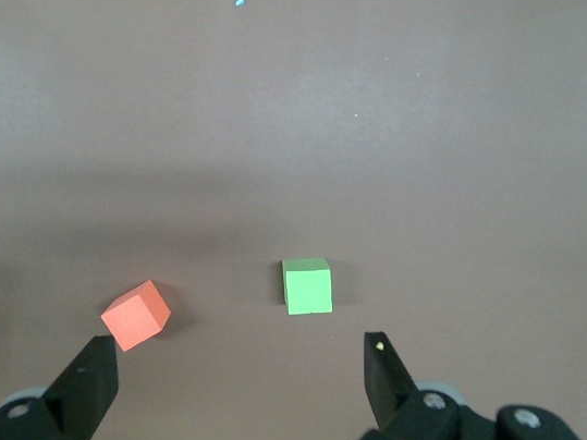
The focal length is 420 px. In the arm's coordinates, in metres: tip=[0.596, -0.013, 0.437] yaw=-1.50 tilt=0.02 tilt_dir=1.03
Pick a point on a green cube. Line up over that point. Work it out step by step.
Green cube: pixel (307, 285)
Going straight down, the gripper lands at: (263, 195)
Gap right in the picture ≈ 0.056 m
Gap up in the picture ≈ -0.113 m
Picture right, in the arm's axes = (cos(yaw), sin(yaw)) = (cos(-1.50), sin(-1.50)) = (0.071, -0.997)
Picture up, in the arm's axes = (-sin(yaw), cos(yaw)) = (0.997, 0.071)
Move = gap right × picture right + gap up × picture up = 0.056 × (0.071, -0.997) + (-0.113) × (0.997, 0.071) = (-0.109, -0.064) m
Target = tip + move = (0.596, -0.013) + (-0.109, -0.064) = (0.487, -0.077) m
Distance to move = √((-0.109)² + (-0.064)²) = 0.126 m
Already lined up (within 0.02 m)? 0.126 ≥ 0.02, so no
